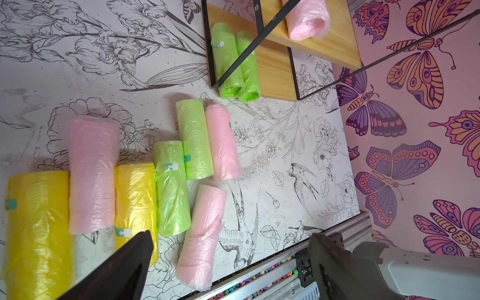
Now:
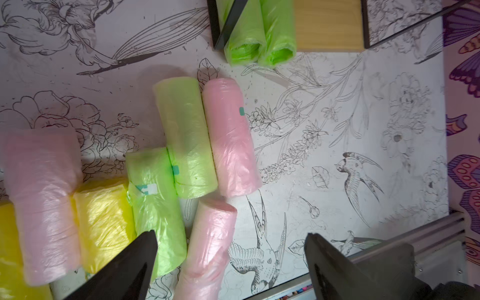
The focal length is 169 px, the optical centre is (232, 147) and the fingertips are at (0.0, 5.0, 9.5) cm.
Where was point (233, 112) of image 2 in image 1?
[225, 125]
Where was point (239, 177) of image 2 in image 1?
[229, 166]
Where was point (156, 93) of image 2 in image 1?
[177, 107]
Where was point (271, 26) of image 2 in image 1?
[247, 79]
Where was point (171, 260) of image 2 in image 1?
[181, 224]
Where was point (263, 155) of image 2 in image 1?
[241, 159]
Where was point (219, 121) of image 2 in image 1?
[216, 129]
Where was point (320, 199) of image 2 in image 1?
[279, 195]
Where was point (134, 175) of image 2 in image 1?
[163, 156]
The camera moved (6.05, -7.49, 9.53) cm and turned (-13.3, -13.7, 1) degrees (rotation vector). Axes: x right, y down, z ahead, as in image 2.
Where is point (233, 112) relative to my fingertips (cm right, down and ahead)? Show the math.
Same point in image 1: (225, 125)
Lens distortion: small
With the camera's turn undone = (225, 125) rotated by (13.3, 13.7, -1) degrees = (266, 82)
Parallax in x = 266 - 233 = 33 px
Pixels from centre = 266 - 232 = 34 px
Depth = (focal length * move right - pixels from centre * move ahead) / parallax = (169 * 6.05 - 34 * 9.53) / 33 = (1022.45 - 324.02) / 33 = 698.43 / 33 = 21.2 cm
Right of the camera ~ 0.1 cm
Down from the camera ~ -4.0 cm
From the fingertips = (right, down, depth) - fingertips = (0.1, -4.0, 21.2) - (0.0, 5.0, 9.5) = (0.1, -9.0, 11.7) cm
If I closed now, would that point be between the fingertips? no
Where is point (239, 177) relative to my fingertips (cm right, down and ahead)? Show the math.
Same point in image 1: (229, 166)
Lens distortion: small
With the camera's turn undone = (229, 166) rotated by (13.3, 13.7, -1) degrees = (270, 126)
Parallax in y = 126 - 177 = -51 px
Pixels from centre = 126 - 147 = -21 px
Depth = (focal length * move down - pixels from centre * move ahead) / parallax = (169 * (-7.49) - (-21) * 9.53) / (-51) = (-1265.81 - (-200.13)) / (-51) = -1065.68 / (-51) = 20.9 cm
Right of the camera = (x - centre x) * depth / focal length = (239 - 232) * 20.9 / 169 = 0.9 cm
Down from the camera = (y - centre y) * depth / focal length = (177 - 147) * 20.9 / 169 = 3.7 cm
From the fingertips = (right, down, depth) - fingertips = (0.9, 3.7, 20.9) - (0.0, 5.0, 9.5) = (0.9, -1.3, 11.4) cm
If I closed now, would that point be between the fingertips? no
